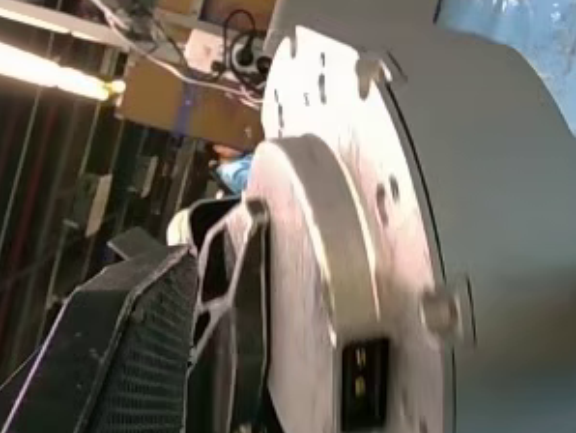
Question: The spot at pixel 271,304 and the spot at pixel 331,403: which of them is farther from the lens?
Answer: spot at pixel 271,304

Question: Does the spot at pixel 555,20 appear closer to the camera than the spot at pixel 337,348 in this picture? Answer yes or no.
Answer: No.

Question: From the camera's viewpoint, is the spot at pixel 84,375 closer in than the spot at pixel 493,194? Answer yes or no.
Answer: Yes.

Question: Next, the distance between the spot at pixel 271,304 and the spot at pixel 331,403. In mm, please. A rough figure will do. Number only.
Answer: 32

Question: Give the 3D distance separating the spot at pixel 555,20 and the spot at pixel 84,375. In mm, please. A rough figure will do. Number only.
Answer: 441

